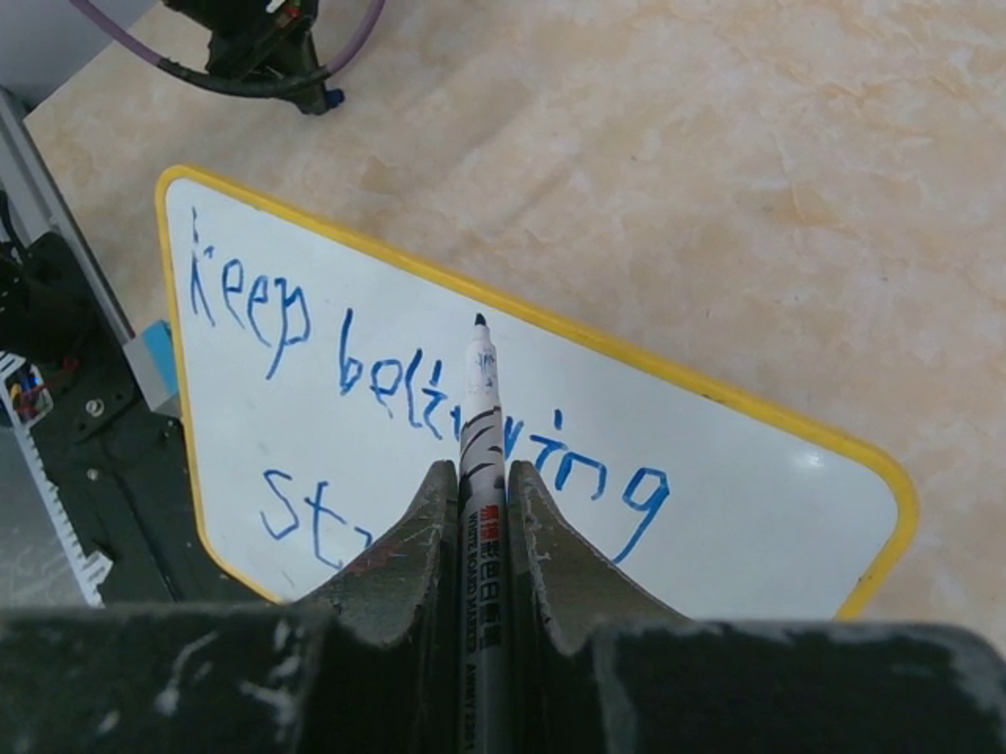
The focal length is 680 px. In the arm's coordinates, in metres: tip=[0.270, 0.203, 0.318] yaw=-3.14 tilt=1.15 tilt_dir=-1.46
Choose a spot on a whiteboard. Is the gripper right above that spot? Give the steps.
Whiteboard: at (747, 509)
Where the gripper would land: (605, 539)
Error right in the image: about 0.066 m
Error up in the image: about 0.002 m
Image right, in the arm's axes = (cos(yaw), sin(yaw)) = (cos(-3.14), sin(-3.14)) = (-1.000, -0.002)
Image up, in the arm's axes = (-sin(yaw), cos(yaw)) = (0.002, -1.000)
Move = error right * image right + error up * image up = 0.066 * (-1.000, -0.002) + 0.002 * (0.002, -1.000) = (-0.066, -0.002) m
New position = tip + move = (0.270, 0.203) + (-0.066, -0.002) = (0.204, 0.201) m
Length of the move = sqrt((-0.066)^2 + (-0.002)^2) = 0.066 m
Lined up (within 0.02 m)? 0.066 >= 0.02, so no
